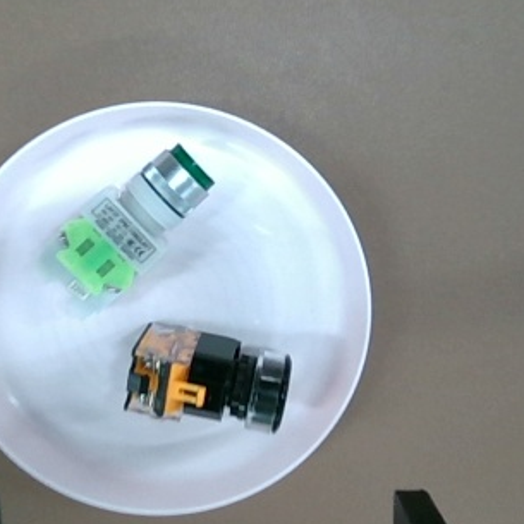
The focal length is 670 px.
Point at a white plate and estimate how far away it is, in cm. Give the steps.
Position in the image: (265, 267)
Endpoints: (158, 102), (158, 514)
Apparent size = 514 - 102 = 412 px
True size ≈ 18.5 cm
Distance from the camera = focal length × true size / apparent size = 670 × 18.5 / 412 = 30.1 cm
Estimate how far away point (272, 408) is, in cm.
27.6
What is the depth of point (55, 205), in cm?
29.1
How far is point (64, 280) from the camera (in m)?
0.282
